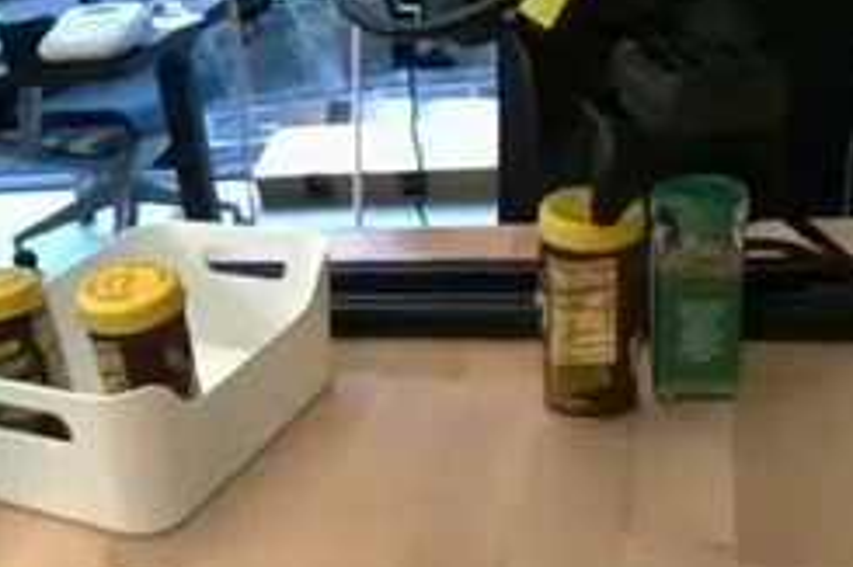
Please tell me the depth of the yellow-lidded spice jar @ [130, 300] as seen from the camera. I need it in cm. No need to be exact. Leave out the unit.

50

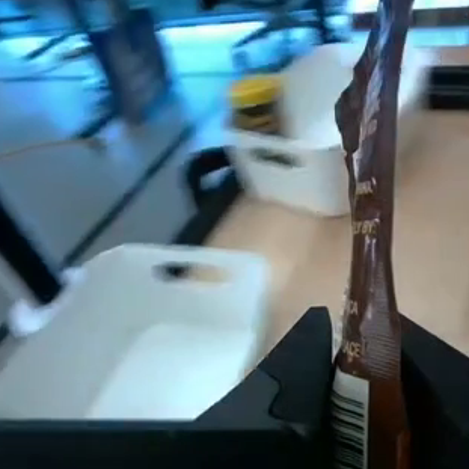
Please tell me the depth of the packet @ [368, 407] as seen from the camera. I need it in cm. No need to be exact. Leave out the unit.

7

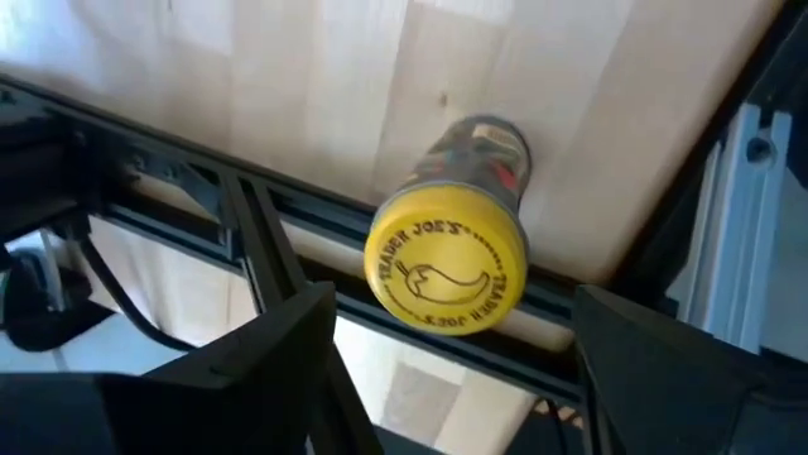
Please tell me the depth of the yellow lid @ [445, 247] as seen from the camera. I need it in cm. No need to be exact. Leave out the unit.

12

